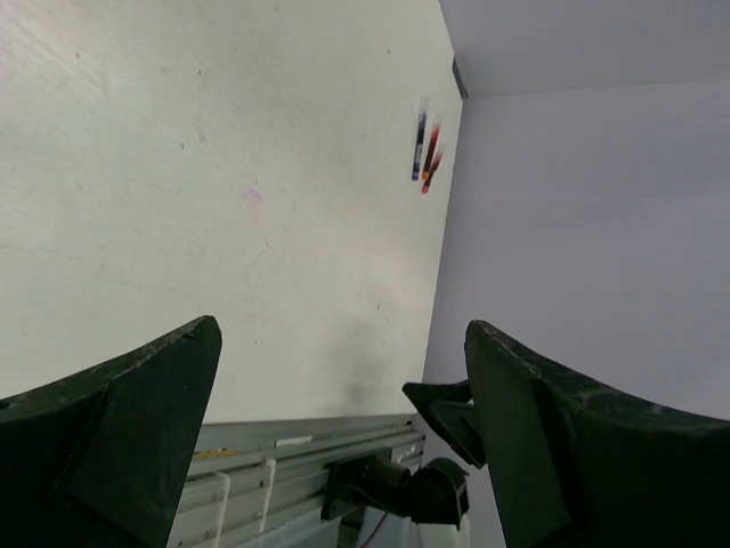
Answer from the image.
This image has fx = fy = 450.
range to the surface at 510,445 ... 10.6 cm.
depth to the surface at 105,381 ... 9.0 cm.
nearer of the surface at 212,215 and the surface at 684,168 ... The surface at 212,215.
